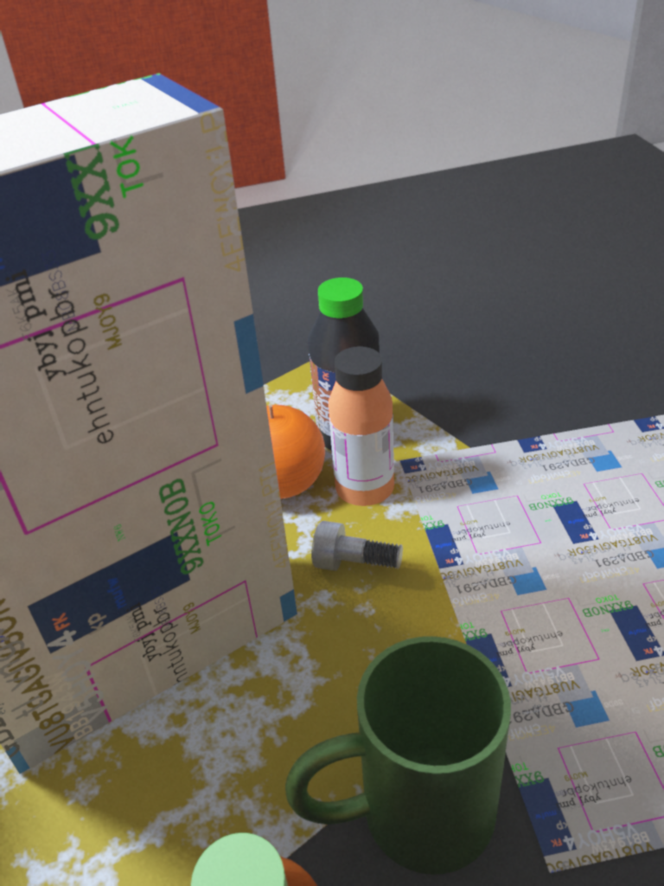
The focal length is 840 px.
Prompt: Hey, how wide's the bottle at (361, 428)? Answer in cm. Number only.
Response: 4.1

Prompt: When you look at this picture and think about how far things are from the camera, which would you say is nearer, the bottle at (361, 428) or the mug?
Response: mug

